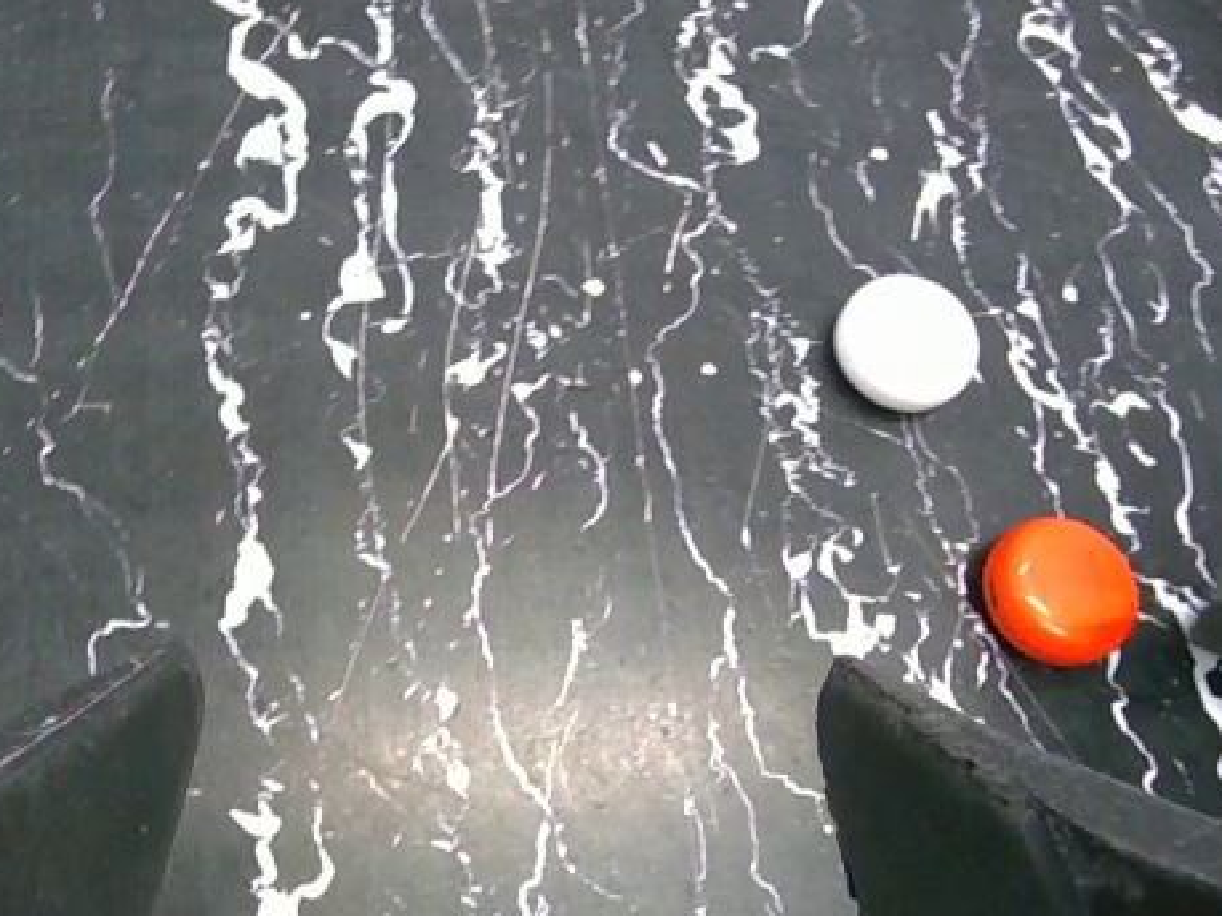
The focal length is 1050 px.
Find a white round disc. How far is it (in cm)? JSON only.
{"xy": [903, 334], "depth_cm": 35.6}
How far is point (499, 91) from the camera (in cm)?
38.2
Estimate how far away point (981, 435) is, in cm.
37.0
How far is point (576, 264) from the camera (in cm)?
36.4
